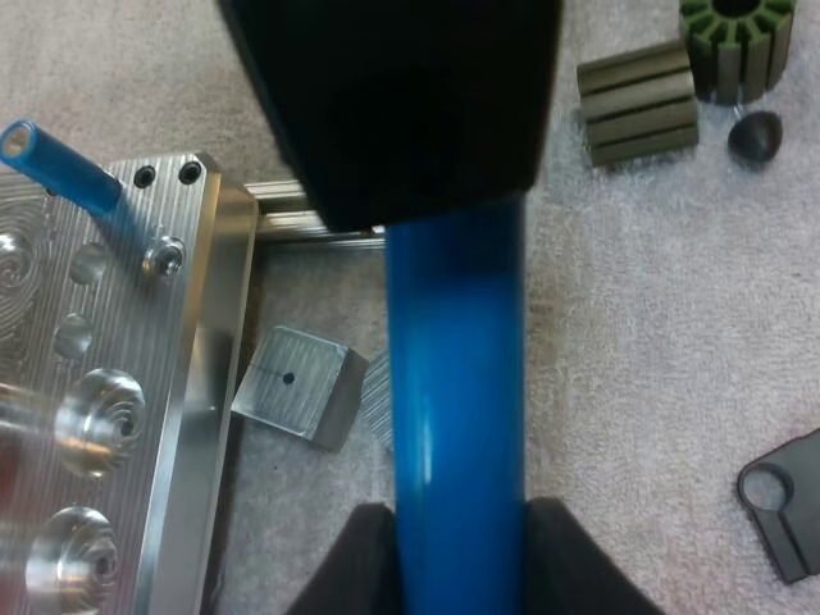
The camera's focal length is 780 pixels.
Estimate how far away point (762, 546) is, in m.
0.265
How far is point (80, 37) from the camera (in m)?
0.448
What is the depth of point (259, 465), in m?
0.335
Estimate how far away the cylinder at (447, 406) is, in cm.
8.9
